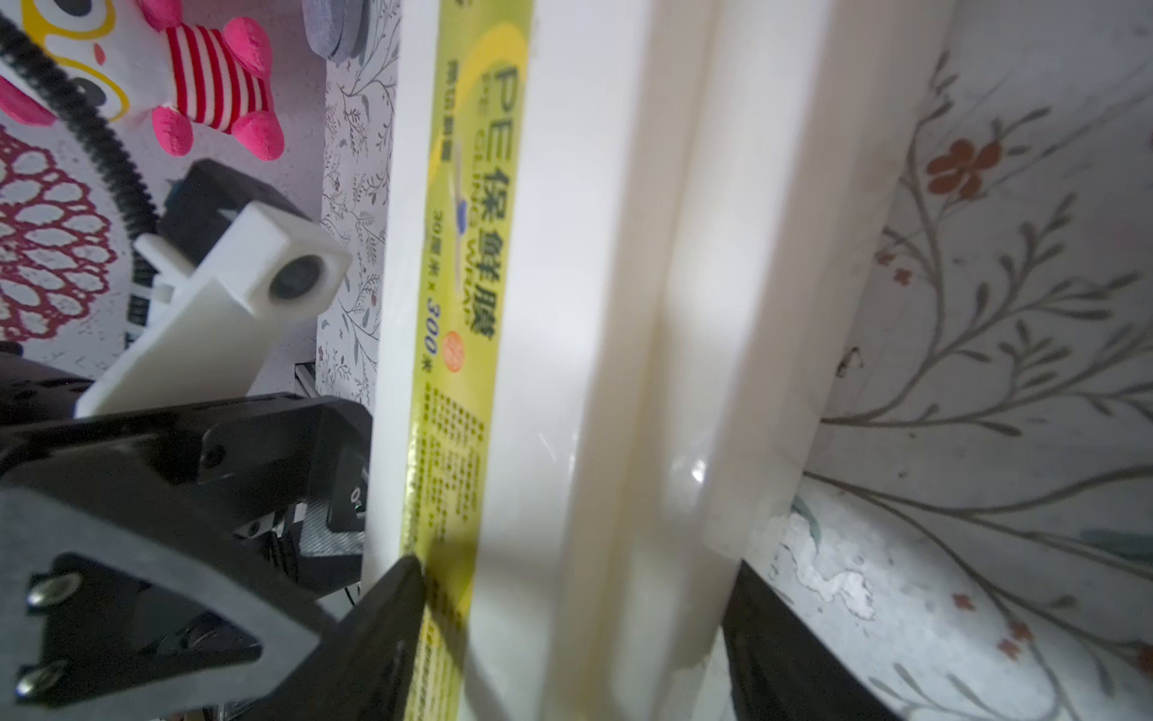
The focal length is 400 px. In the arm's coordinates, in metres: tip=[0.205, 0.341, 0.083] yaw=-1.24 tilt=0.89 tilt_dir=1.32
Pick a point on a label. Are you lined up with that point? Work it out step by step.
Label: pixel (474, 262)
Where the gripper would land if it went straight down: (573, 584)
Offset right in the image ≈ 0.002 m
Offset up in the image ≈ 0.067 m
Image right, in the arm's axes = (cos(yaw), sin(yaw)) = (cos(-1.24), sin(-1.24)) = (0.325, -0.946)
Image up, in the arm's axes = (-sin(yaw), cos(yaw)) = (0.946, 0.325)
Move = offset right × image right + offset up × image up = 0.002 × (0.325, -0.946) + 0.067 × (0.946, 0.325) = (0.064, 0.020) m
Goal = tip + move = (0.205, 0.341) + (0.064, 0.020) = (0.269, 0.361) m
Distance to move = √(0.064² + 0.020²) = 0.067 m
Lined up (within 0.02 m)? 0.067 ≥ 0.02, so no
